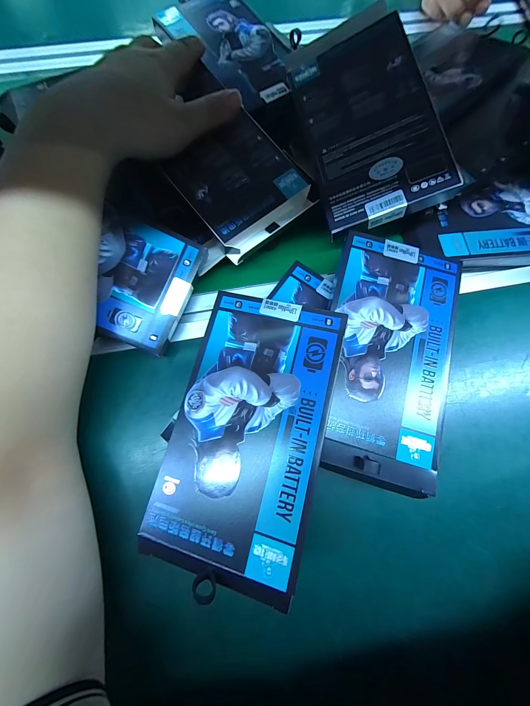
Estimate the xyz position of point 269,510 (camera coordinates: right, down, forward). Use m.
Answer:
(0.003, 0.090, 0.143)

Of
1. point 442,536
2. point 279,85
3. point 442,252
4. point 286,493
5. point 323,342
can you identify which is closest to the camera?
point 286,493

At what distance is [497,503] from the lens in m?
0.191

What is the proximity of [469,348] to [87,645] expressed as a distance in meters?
0.370

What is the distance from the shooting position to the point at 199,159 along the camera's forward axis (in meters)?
0.208

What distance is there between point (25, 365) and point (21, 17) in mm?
1169

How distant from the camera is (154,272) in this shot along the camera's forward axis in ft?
0.632

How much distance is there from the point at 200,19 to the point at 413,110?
0.822ft

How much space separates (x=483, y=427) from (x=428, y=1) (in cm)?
50.8

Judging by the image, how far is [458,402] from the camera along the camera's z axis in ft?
0.682

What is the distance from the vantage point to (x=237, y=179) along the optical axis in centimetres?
20.8

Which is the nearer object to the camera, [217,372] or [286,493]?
[286,493]

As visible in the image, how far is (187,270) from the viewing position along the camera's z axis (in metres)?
0.197

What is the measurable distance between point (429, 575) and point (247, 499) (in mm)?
153

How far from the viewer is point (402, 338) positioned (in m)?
0.186

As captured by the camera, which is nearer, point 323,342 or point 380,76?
point 323,342

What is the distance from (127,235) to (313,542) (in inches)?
10.43

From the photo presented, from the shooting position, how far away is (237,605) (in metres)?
0.175

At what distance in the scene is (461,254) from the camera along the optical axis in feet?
0.724

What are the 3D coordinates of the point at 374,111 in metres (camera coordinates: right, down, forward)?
(0.088, -0.195, 0.203)

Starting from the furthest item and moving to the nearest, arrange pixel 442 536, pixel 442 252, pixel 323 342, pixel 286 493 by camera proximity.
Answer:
1. pixel 442 252
2. pixel 442 536
3. pixel 323 342
4. pixel 286 493

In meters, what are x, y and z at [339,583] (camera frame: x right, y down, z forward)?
(0.053, 0.164, 0.179)

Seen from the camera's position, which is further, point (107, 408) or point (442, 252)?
point (442, 252)
